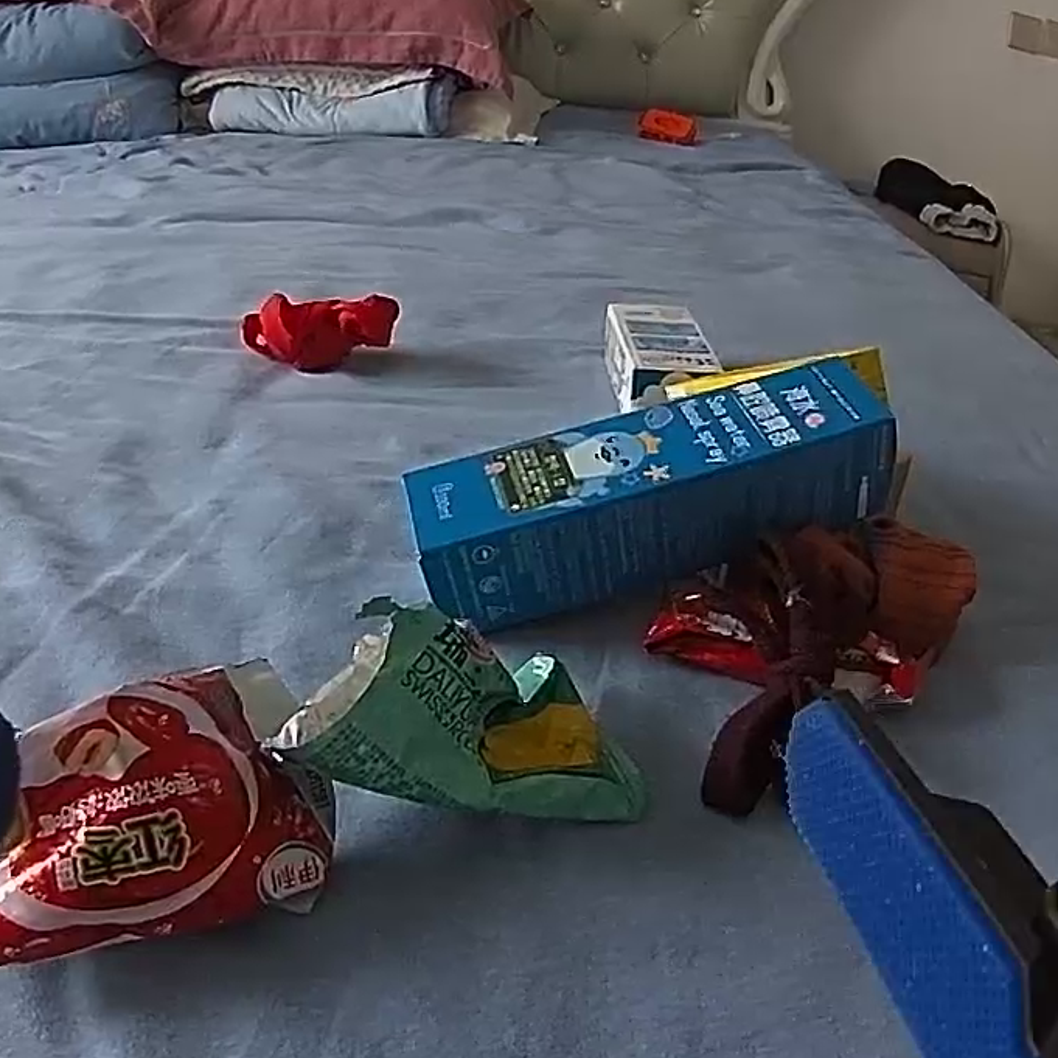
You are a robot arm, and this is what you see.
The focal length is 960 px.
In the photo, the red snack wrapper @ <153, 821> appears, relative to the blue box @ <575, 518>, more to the left.
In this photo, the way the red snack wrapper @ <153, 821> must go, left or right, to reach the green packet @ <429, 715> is right.
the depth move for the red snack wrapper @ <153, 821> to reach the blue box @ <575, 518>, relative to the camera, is farther
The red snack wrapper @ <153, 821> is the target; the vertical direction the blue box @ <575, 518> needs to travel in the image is down.
